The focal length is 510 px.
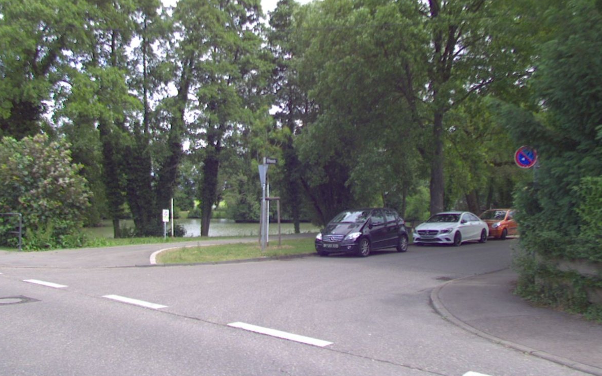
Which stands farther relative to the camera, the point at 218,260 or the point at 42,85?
the point at 42,85

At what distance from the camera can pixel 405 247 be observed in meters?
18.4

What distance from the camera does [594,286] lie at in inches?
294

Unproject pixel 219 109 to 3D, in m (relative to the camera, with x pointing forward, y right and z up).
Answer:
(30.96, -5.06, 4.69)

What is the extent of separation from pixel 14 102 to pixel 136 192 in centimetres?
1057

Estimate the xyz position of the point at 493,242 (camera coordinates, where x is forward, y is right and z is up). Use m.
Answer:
(23.01, 8.23, -2.32)

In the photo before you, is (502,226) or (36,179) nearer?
(36,179)

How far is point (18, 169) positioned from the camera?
16.6m

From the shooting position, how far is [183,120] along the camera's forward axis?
1199 inches

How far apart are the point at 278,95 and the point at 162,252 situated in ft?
76.6

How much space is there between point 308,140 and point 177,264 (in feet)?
44.5

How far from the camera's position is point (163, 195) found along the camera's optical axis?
32.5 metres

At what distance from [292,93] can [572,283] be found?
34045 mm

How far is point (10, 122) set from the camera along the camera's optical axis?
918 inches

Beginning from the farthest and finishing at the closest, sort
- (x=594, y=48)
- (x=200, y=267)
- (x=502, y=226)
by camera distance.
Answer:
(x=502, y=226)
(x=200, y=267)
(x=594, y=48)

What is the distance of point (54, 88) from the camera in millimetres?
22953

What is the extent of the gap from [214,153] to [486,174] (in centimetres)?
1828

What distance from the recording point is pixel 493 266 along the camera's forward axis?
1444cm

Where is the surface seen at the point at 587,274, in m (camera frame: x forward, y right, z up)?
(7.67, 4.02, -1.19)

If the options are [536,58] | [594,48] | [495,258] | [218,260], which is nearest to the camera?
[594,48]

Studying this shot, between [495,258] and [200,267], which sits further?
[495,258]

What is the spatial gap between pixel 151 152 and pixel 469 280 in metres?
22.1

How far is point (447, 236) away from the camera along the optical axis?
68.7 ft
